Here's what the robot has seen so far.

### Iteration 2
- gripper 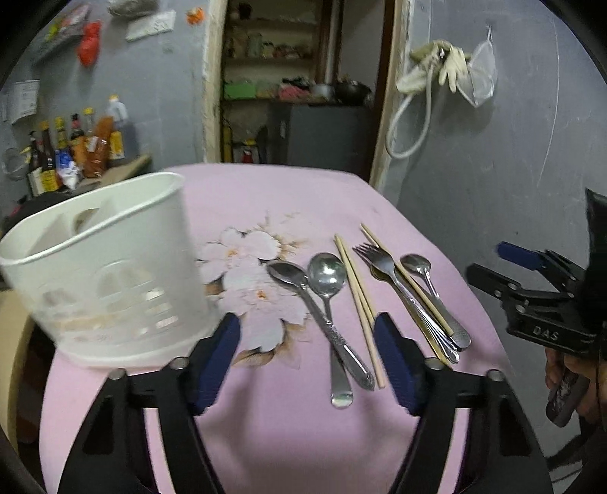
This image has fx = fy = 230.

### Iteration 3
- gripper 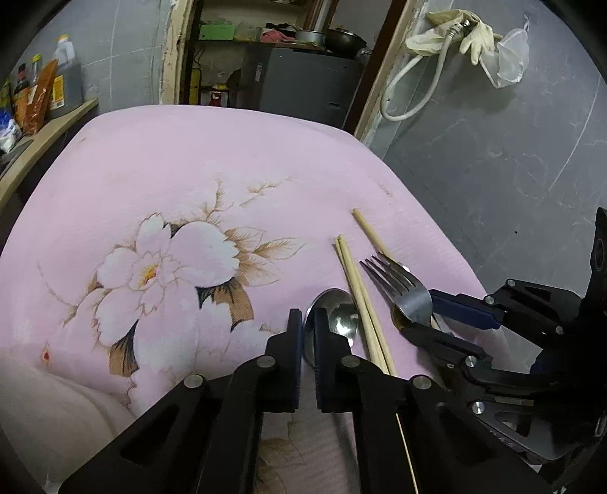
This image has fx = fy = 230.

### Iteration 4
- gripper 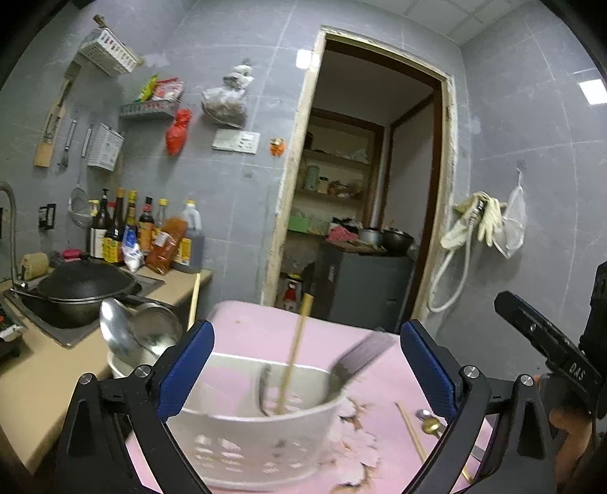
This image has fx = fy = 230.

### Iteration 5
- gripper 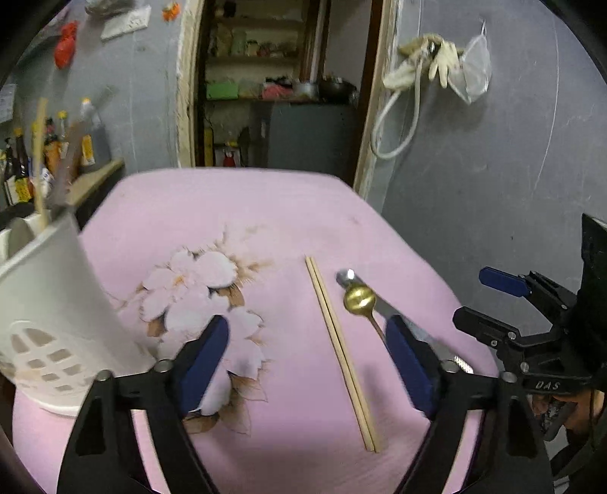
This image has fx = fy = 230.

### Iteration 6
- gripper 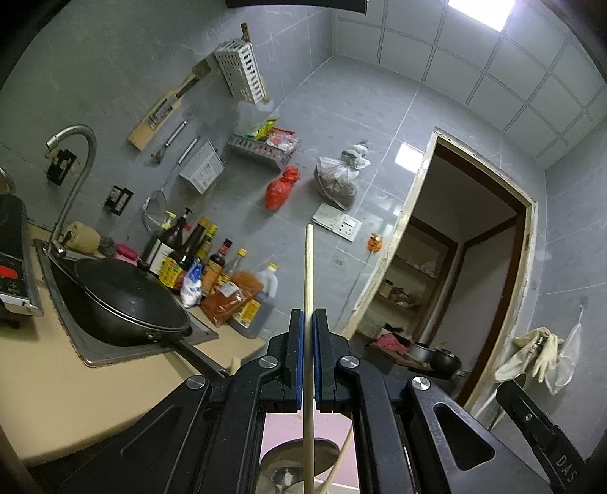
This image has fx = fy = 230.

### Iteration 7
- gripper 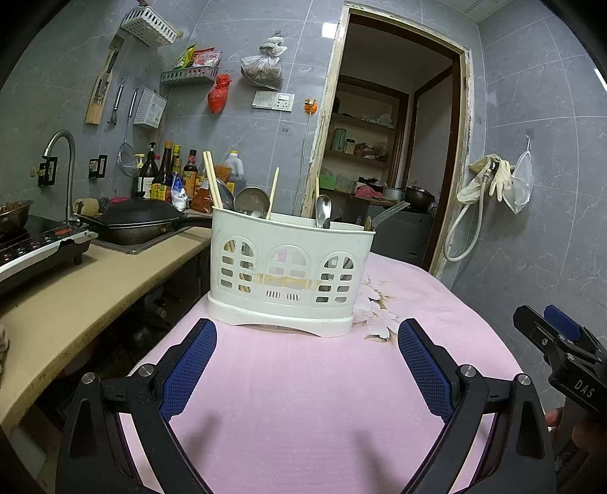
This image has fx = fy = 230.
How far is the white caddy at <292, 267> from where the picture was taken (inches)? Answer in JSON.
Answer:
{"result_in": 9.3}
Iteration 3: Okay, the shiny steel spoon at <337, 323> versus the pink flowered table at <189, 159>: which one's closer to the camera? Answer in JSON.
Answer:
{"result": "shiny steel spoon"}
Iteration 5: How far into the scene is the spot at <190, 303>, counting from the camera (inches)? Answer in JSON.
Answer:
{"result_in": 7.2}
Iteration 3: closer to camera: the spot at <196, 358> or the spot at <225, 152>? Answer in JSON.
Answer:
{"result": "spot at <196, 358>"}
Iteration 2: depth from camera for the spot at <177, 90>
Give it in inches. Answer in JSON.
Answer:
{"result_in": 21.2}
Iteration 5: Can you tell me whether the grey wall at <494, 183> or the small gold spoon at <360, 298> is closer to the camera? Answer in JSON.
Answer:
{"result": "small gold spoon"}
